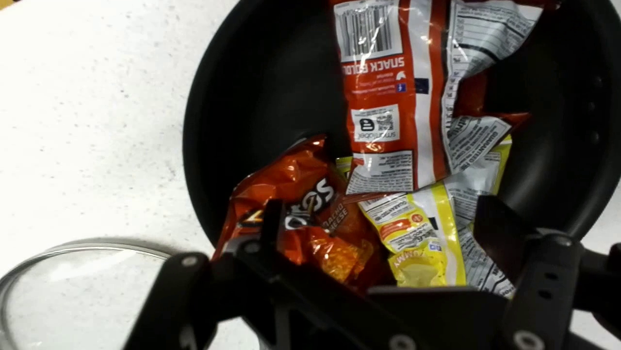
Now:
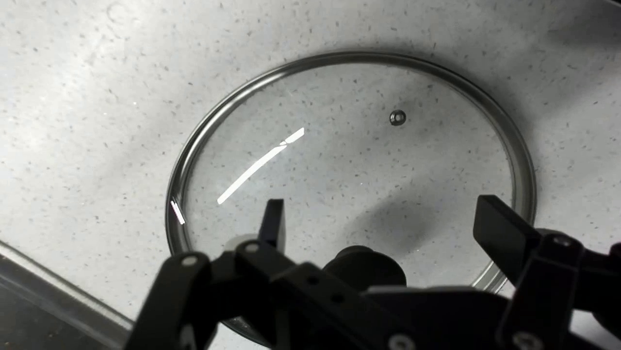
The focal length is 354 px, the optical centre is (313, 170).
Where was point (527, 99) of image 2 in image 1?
hidden
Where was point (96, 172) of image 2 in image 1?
out of view
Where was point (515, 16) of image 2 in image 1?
hidden
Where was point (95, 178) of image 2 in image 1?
out of view
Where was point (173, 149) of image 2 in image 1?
[6, 262]
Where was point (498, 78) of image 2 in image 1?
hidden
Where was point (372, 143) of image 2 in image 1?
hidden
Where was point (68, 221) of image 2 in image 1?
out of view
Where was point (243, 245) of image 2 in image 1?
on the gripper
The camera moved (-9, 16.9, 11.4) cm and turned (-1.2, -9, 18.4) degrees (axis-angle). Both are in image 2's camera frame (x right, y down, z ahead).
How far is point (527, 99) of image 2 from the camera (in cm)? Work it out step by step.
Same point in image 1: hidden, so can't triangulate
Depth by eye ≈ 24.2 cm
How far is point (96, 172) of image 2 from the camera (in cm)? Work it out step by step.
Same point in image 1: out of view, so can't triangulate
Depth by eye ≈ 25.9 cm
